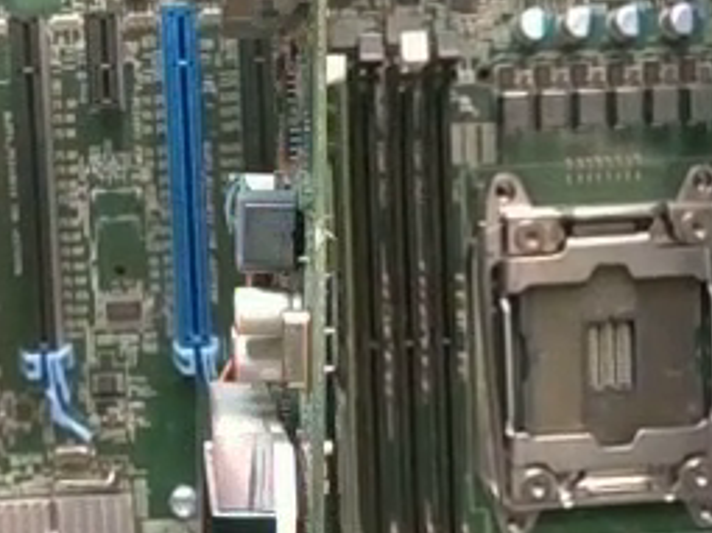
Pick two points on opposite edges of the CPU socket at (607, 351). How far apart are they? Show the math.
Real size ~ 8.3 cm
Edge pixels: (602, 209), (614, 504)
Apparent size = sqrt((614 - 602)**2 + (504 - 209)**2) = 295 px
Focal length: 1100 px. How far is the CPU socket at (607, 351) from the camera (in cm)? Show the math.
Depth = focal length * real size / apparent size = 1100 * 8.3 / 295 = 30.9 cm
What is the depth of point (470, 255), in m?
0.303
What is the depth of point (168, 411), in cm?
30.6
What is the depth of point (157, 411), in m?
0.306
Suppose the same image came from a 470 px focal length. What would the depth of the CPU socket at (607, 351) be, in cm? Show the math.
Depth = focal length * real size / apparent size = 470 * 8.3 / 295 = 13.2 cm
